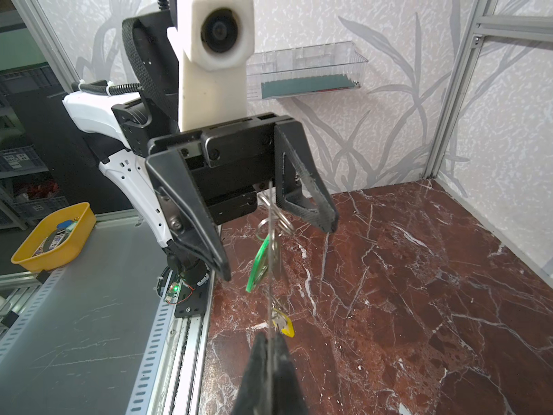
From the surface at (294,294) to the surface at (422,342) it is 25.2 cm.
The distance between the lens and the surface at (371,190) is 78.8 cm.
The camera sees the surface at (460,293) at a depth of 50.2 cm.
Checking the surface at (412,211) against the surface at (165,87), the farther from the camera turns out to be the surface at (412,211).
